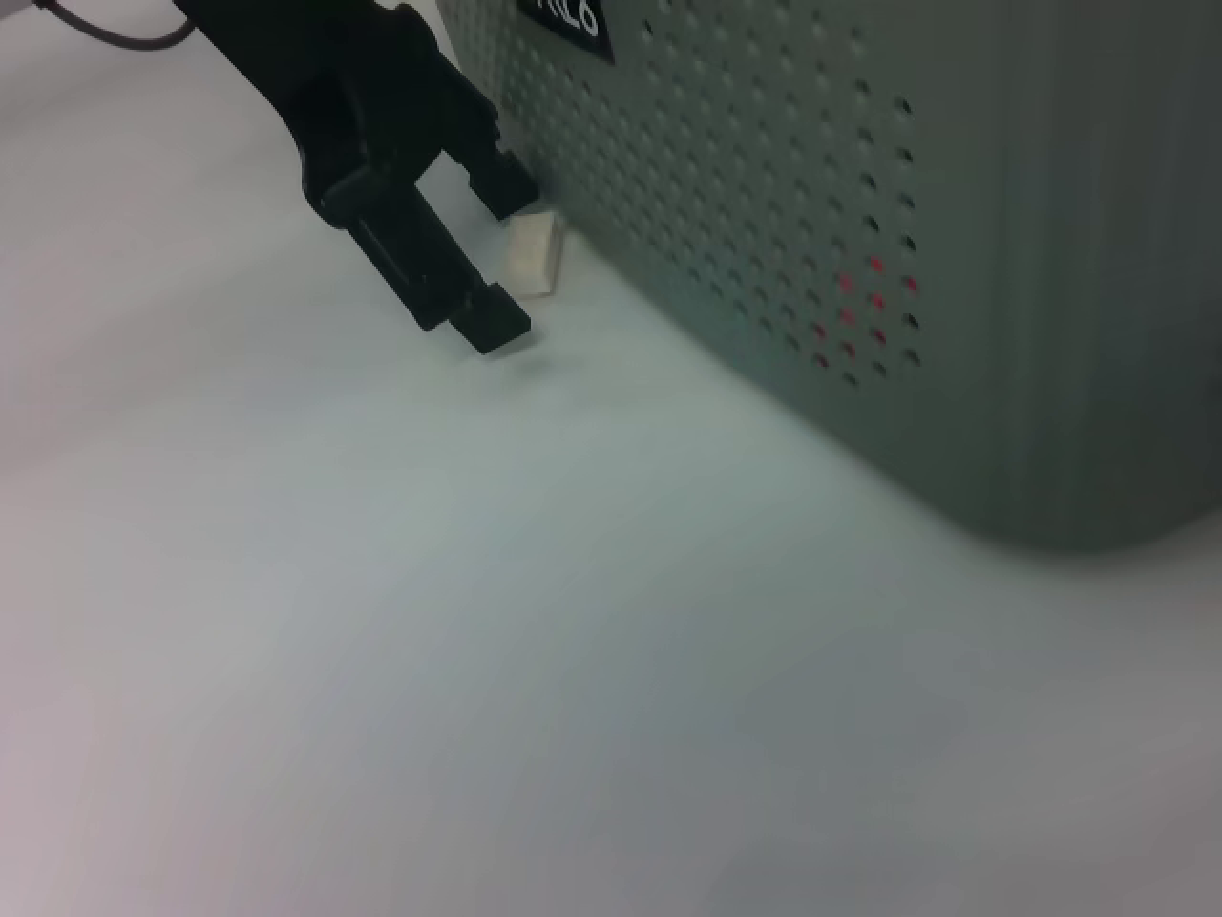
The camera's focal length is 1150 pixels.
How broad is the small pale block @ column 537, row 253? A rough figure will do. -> Roughly 19 millimetres
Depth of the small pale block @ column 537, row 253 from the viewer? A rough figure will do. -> Roughly 389 millimetres
